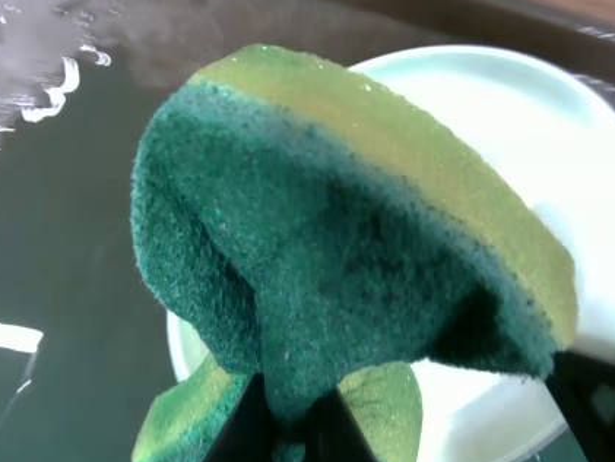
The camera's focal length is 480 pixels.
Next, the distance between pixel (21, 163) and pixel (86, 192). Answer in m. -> 0.023
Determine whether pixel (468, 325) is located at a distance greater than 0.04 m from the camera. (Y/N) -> Y.
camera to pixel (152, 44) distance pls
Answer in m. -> 0.150
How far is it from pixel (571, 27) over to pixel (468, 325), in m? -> 0.137
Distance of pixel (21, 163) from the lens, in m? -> 0.155
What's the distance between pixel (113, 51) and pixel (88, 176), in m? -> 0.042
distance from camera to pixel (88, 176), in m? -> 0.160
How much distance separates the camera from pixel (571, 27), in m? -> 0.164
